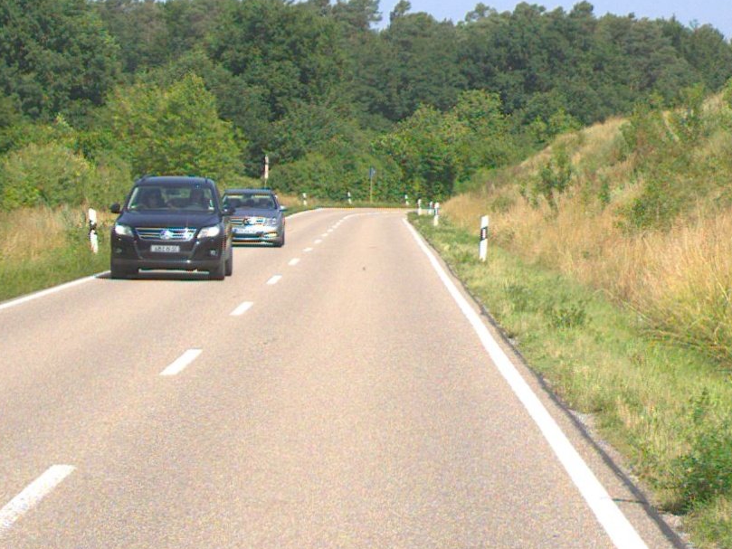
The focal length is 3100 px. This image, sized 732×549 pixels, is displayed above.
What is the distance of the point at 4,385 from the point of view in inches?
866

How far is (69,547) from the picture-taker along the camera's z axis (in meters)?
12.7

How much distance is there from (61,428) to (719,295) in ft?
39.9

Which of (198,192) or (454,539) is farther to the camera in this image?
(198,192)

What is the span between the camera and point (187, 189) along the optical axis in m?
51.7

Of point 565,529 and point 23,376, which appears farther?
point 23,376

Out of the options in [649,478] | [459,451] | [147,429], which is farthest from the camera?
[147,429]

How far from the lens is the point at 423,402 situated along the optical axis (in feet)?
68.8

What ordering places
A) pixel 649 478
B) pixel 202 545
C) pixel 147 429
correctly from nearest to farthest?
1. pixel 202 545
2. pixel 649 478
3. pixel 147 429

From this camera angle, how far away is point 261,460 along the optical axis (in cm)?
1681

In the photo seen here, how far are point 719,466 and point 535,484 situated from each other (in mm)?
1324

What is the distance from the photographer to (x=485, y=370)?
2479 cm

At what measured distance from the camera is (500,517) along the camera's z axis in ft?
46.1

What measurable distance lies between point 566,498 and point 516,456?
228cm

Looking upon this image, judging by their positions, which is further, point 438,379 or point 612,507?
point 438,379

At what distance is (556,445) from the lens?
58.4 ft

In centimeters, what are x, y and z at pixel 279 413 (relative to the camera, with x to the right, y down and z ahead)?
(-55, 88, 1989)

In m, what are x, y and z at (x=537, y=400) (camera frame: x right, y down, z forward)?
(1.19, 0.87, 21.41)

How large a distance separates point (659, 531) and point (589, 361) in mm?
11844

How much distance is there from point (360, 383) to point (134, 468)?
678 centimetres

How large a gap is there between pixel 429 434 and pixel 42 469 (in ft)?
10.4

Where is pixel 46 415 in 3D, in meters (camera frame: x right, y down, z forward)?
(-1.99, 0.87, 19.42)

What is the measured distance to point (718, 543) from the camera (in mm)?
13252
